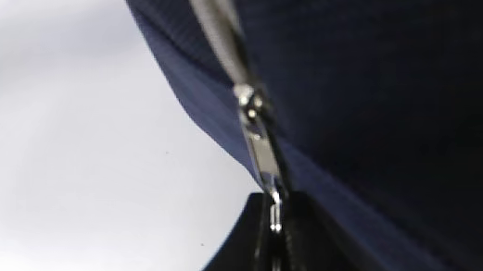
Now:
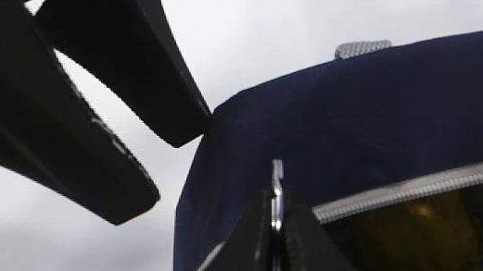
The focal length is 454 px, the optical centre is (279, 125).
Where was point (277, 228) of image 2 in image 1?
on the gripper
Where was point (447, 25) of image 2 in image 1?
out of view
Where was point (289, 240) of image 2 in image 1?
on the gripper
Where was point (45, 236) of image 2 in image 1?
[10, 45]
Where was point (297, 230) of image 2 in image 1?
on the gripper
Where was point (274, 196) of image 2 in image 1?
on the gripper
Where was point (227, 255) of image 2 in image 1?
on the gripper
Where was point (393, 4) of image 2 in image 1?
out of view
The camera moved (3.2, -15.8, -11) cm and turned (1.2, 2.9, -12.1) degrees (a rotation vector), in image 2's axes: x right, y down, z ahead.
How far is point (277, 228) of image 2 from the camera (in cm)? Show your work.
Match in image 1: it moves with the camera, so can't triangulate
Depth ≈ 9.8 cm
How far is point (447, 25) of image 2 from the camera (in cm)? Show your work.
Match in image 1: out of view, so can't triangulate
Depth ≈ 50.5 cm
